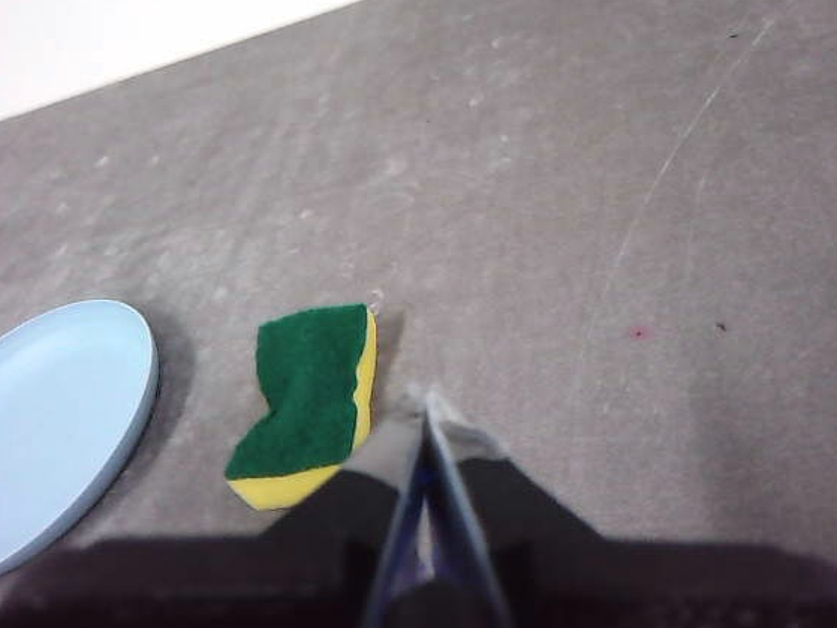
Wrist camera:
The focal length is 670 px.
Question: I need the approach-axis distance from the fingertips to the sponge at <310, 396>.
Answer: It's 180 mm.

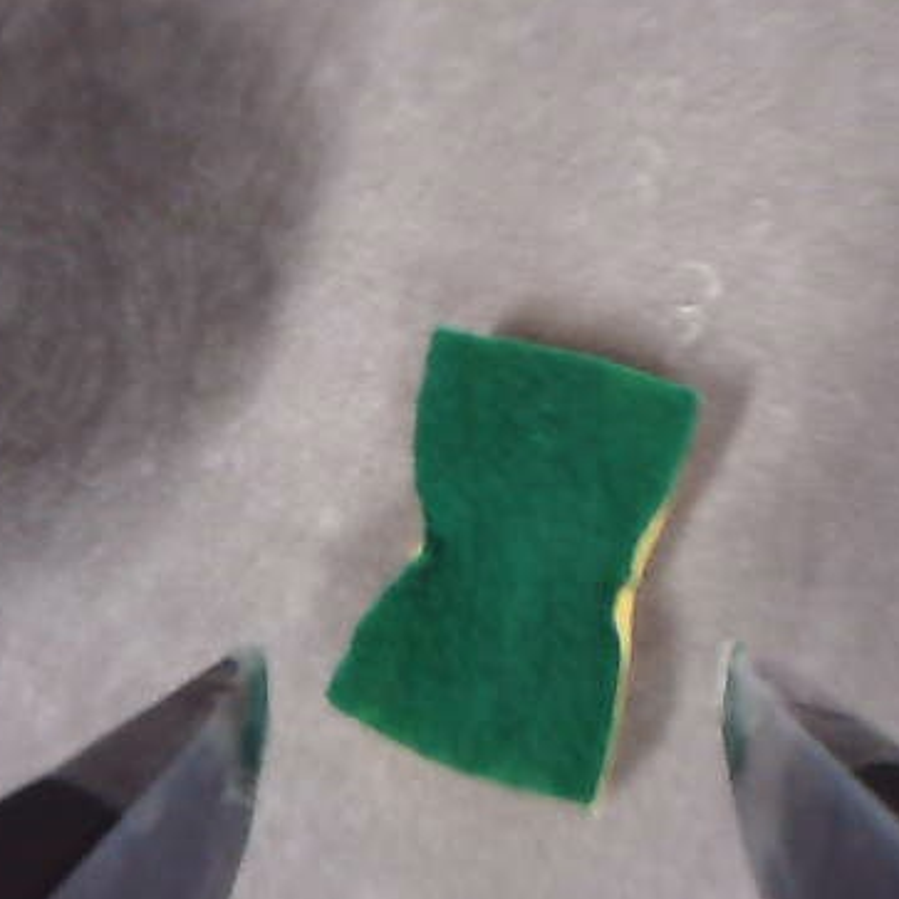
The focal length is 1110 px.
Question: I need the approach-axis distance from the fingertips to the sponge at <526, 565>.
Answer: It's 123 mm.

